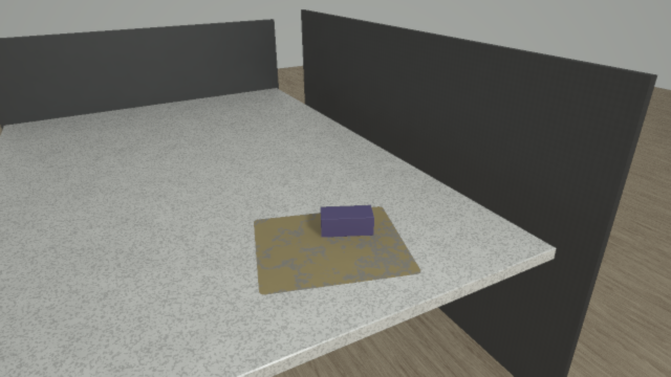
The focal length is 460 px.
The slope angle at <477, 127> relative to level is 90 deg.
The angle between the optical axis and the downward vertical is 64 deg.
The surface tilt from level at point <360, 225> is 90 deg.
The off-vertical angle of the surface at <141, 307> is 90 deg.
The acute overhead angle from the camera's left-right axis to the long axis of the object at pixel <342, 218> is 3 deg.
